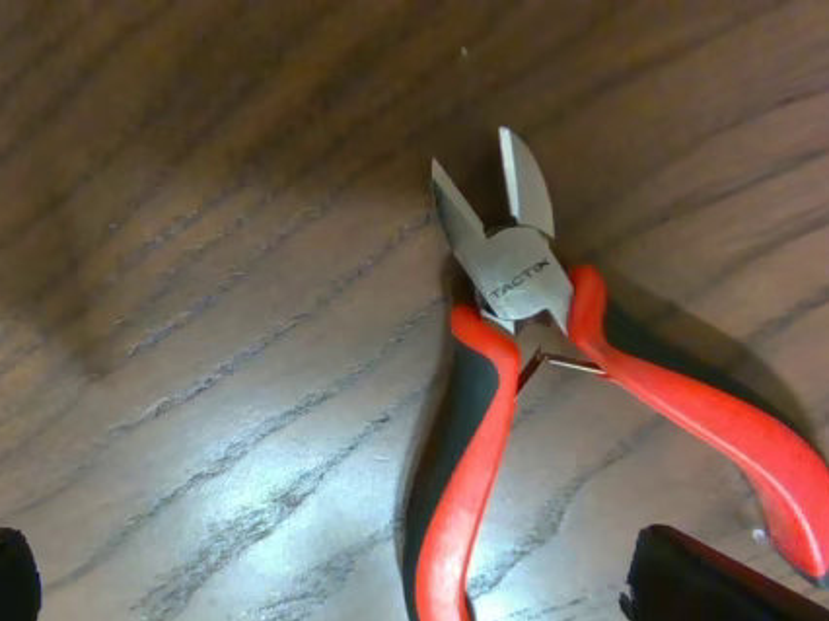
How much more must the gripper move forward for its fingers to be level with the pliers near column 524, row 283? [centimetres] 2.4 cm
